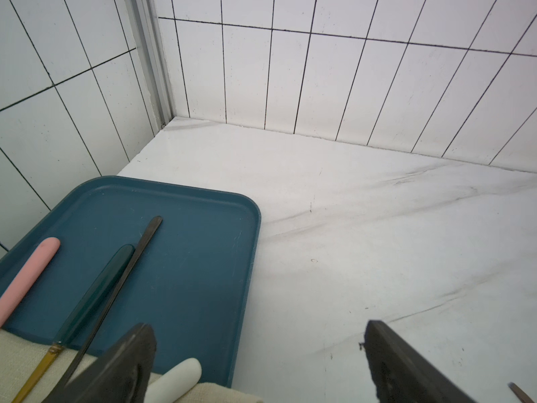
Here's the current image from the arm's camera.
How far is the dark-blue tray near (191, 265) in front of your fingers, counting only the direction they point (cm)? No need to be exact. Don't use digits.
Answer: eleven centimetres
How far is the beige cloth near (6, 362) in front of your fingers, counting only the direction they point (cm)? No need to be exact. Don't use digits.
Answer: three centimetres
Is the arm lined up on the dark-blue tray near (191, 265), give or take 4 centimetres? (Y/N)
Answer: N
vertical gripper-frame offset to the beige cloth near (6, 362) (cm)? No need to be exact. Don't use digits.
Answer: down eight centimetres
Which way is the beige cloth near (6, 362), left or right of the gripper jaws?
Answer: left
